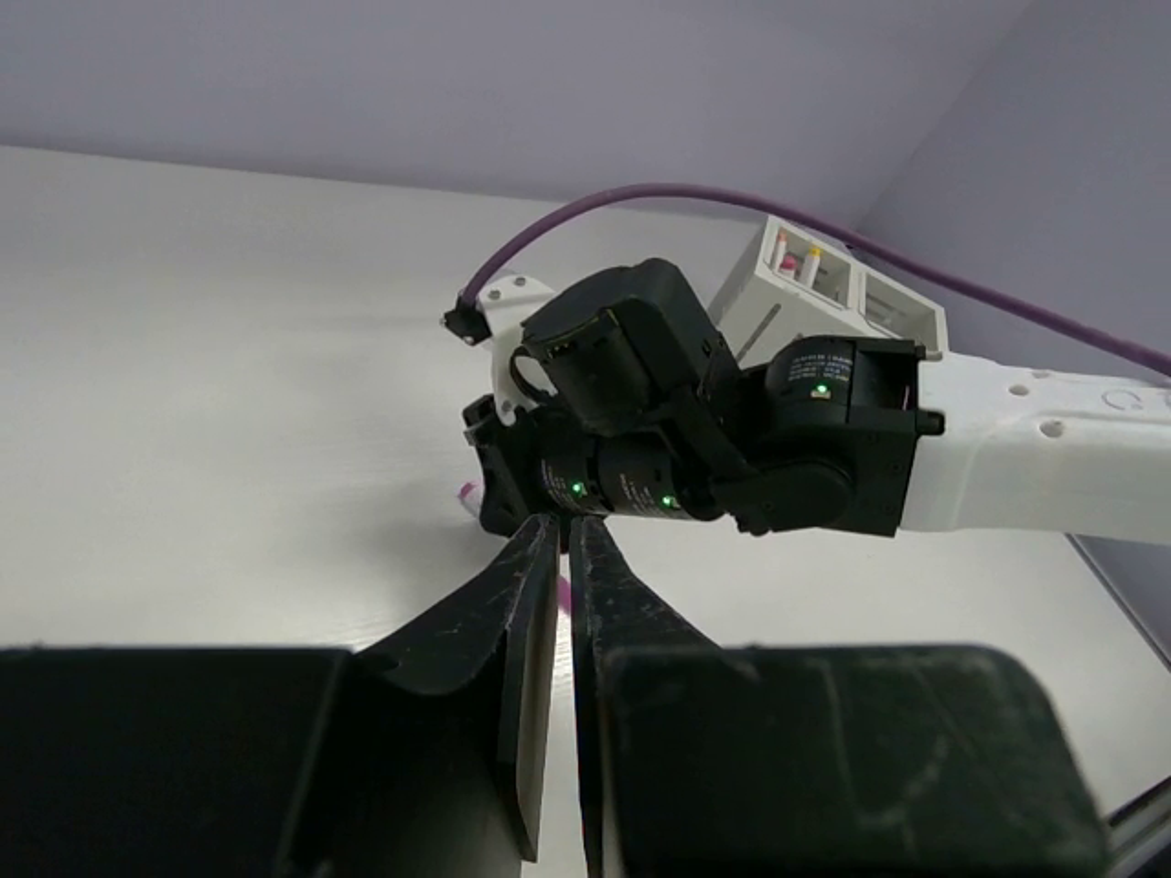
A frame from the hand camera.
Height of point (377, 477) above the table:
0.0 in.
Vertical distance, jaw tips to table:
11.4 in.
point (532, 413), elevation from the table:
5.3 in.
